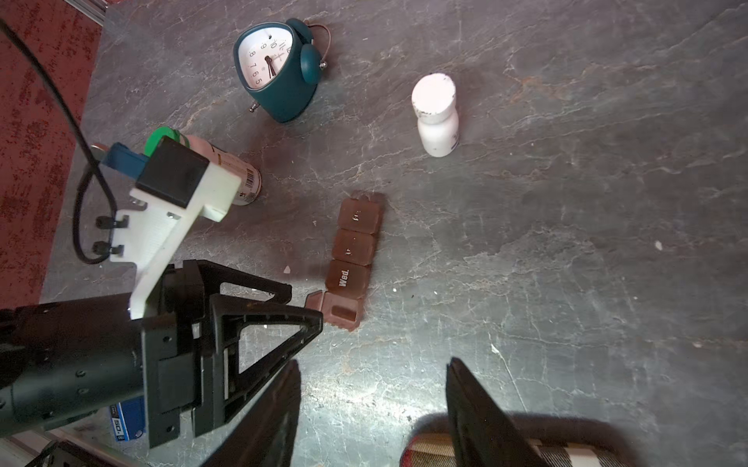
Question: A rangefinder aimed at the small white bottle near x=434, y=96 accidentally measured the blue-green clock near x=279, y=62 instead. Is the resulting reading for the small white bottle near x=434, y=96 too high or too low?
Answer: Too high.

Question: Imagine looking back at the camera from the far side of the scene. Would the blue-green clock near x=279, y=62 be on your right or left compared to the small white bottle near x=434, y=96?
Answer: Right.

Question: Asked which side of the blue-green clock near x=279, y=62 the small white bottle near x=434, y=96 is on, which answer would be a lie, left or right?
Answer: Left.

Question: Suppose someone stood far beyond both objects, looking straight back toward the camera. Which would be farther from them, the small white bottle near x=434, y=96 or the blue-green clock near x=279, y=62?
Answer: The small white bottle.

